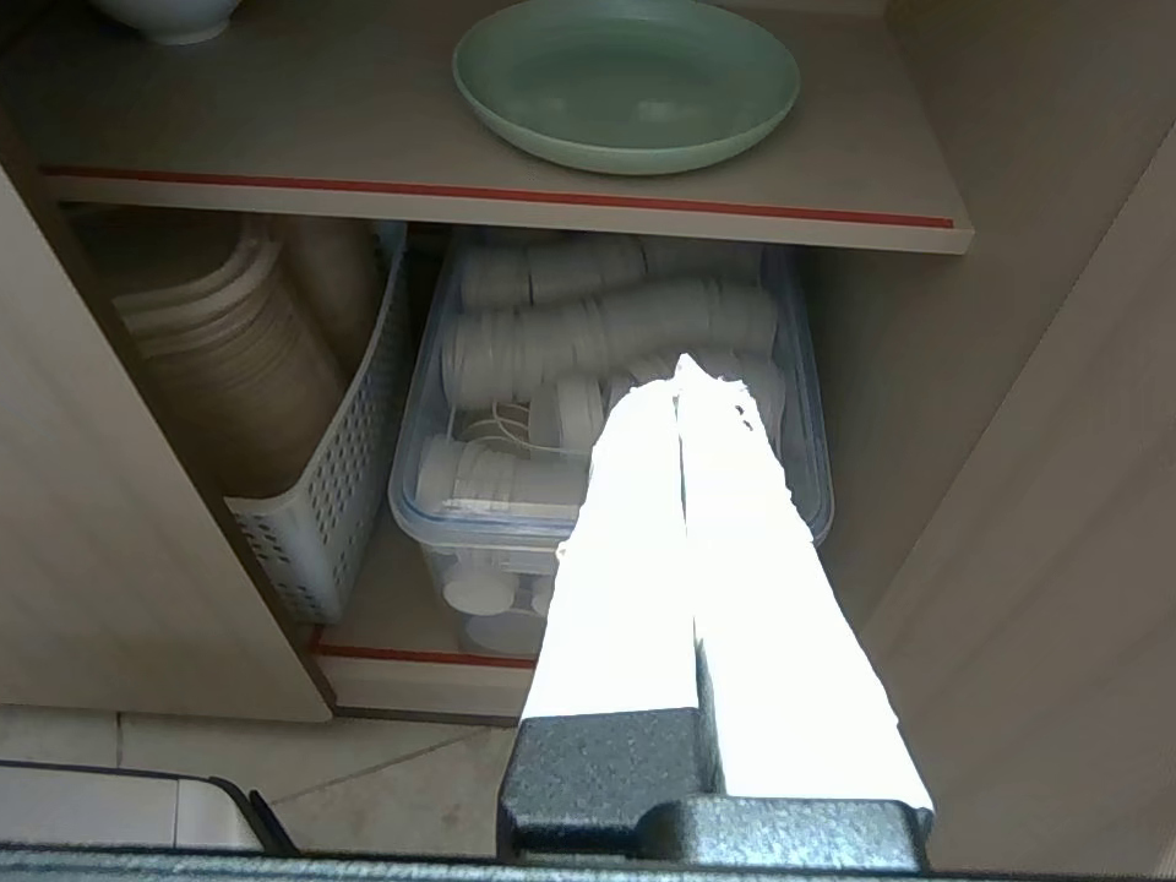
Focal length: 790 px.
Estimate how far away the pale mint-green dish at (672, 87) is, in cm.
45.3
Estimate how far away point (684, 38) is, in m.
0.52
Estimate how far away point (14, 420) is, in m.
0.38
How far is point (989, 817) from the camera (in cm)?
38.8
